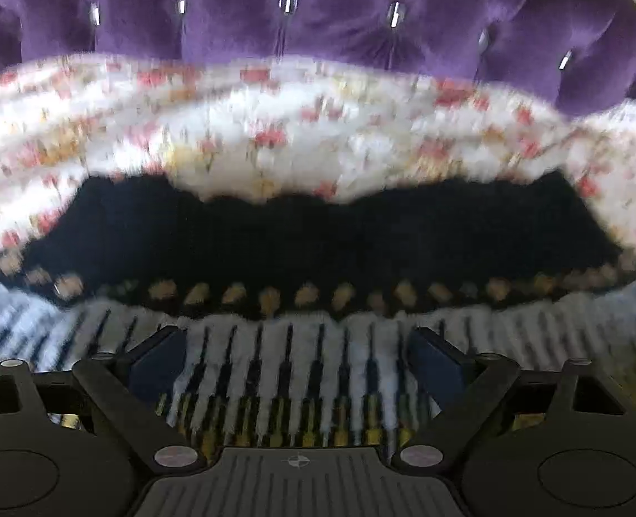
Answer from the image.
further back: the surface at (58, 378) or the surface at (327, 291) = surface at (327, 291)
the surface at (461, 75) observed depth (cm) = 32.8
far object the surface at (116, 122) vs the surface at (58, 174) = surface at (116, 122)
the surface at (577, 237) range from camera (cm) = 18.7
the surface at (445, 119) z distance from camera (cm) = 28.3
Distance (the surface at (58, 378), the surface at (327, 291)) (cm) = 10.0
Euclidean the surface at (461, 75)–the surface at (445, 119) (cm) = 8.3
